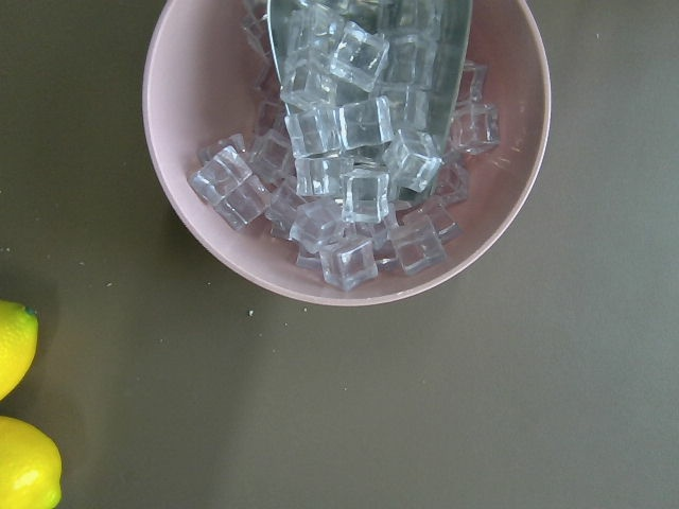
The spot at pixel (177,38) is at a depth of 0.248 metres.
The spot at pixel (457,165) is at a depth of 0.291 metres.
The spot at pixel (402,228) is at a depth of 0.269 metres.
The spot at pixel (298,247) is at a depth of 0.299 metres.
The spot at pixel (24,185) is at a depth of 0.336 metres.
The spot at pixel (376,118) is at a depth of 0.240 metres.
